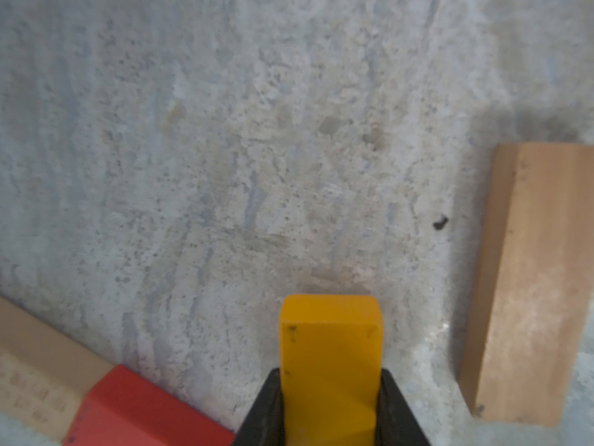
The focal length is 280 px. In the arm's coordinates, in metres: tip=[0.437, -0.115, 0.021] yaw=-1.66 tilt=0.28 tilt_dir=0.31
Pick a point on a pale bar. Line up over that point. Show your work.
Pale bar: at (1, 348)
Spot straight below the gripper: (331, 380)
Error right in the picture: about -0.105 m
Error up in the picture: about 0.014 m
Picture right, in the arm's axes = (cos(yaw), sin(yaw)) = (cos(-1.66), sin(-1.66)) = (-0.089, -0.996)
Picture up, in the arm's axes = (-sin(yaw), cos(yaw)) = (0.996, -0.089)
Move = error right * picture right + error up * picture up = -0.105 * (-0.089, -0.996) + 0.014 * (0.996, -0.089) = (0.023, 0.103) m
New position = tip + move = (0.437, -0.115) + (0.023, 0.103) = (0.460, -0.012) m
Distance to move = sqrt(0.023^2 + 0.103^2) = 0.106 m
Lined up before the move (within 0.02 m)? 0.106 >= 0.02, so no
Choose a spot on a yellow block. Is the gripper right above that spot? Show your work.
Yellow block: at (330, 340)
Spot straight below the gripper: (331, 380)
Error right in the picture: about 0.002 m
Error up in the picture: about 0.025 m
Picture right, in the arm's axes = (cos(yaw), sin(yaw)) = (cos(-1.66), sin(-1.66)) = (-0.089, -0.996)
Picture up, in the arm's axes = (-sin(yaw), cos(yaw)) = (0.996, -0.089)
Move = error right * picture right + error up * picture up = 0.002 * (-0.089, -0.996) + 0.025 * (0.996, -0.089) = (0.025, -0.004) m
New position = tip + move = (0.437, -0.115) + (0.025, -0.004) = (0.462, -0.119) m
Distance to move = sqrt(0.025^2 + (-0.004)^2) = 0.025 m
Lined up (within 0.02 m)? 0.025 >= 0.02, so no
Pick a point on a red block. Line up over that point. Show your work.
Red block: at (144, 416)
Spot straight below the gripper: (331, 380)
Error right in the picture: about -0.062 m
Error up in the picture: about -0.011 m
Picture right, in the arm's axes = (cos(yaw), sin(yaw)) = (cos(-1.66), sin(-1.66)) = (-0.089, -0.996)
Picture up, in the arm's axes = (-sin(yaw), cos(yaw)) = (0.996, -0.089)
Move = error right * picture right + error up * picture up = -0.062 * (-0.089, -0.996) + (-0.011) * (0.996, -0.089) = (-0.005, 0.063) m
New position = tip + move = (0.437, -0.115) + (-0.005, 0.063) = (0.432, -0.052) m
Distance to move = sqrt((-0.005)^2 + 0.063^2) = 0.063 m
Lined up before the move (within 0.02 m)? 0.063 >= 0.02, so no
